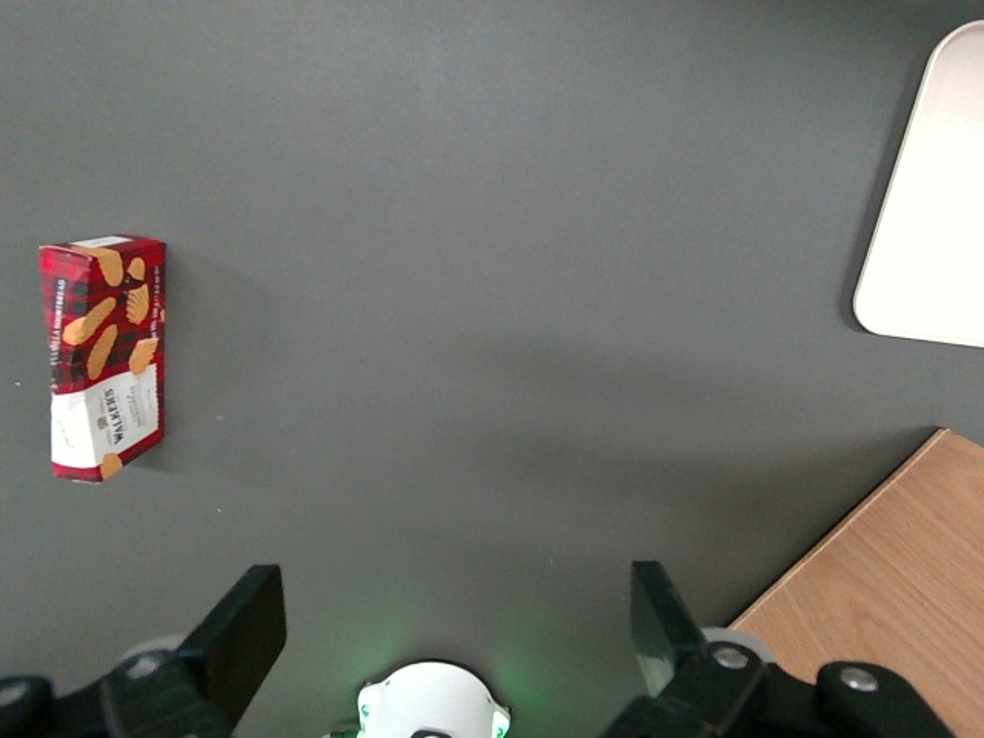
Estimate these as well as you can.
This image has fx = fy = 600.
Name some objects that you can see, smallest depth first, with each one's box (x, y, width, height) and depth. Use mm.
- red cookie box: [40, 235, 126, 248], 514 mm
- wooden board: [732, 430, 252, 306], 540 mm
- white tray: [853, 22, 131, 325], 553 mm

